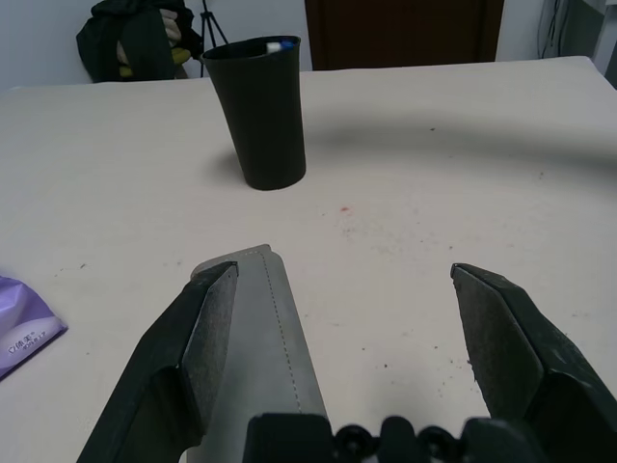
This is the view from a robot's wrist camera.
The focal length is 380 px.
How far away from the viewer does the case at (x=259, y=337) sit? about 0.183 m
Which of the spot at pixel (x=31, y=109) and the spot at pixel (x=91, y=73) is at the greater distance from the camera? the spot at pixel (x=91, y=73)
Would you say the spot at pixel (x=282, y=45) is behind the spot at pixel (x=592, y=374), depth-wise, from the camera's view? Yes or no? yes
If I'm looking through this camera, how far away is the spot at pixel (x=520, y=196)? about 0.287 m
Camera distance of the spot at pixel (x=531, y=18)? about 1.666 m
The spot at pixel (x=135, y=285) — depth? about 0.267 m
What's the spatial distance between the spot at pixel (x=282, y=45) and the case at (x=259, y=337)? about 0.252 m
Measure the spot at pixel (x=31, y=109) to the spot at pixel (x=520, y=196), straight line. about 0.847 m
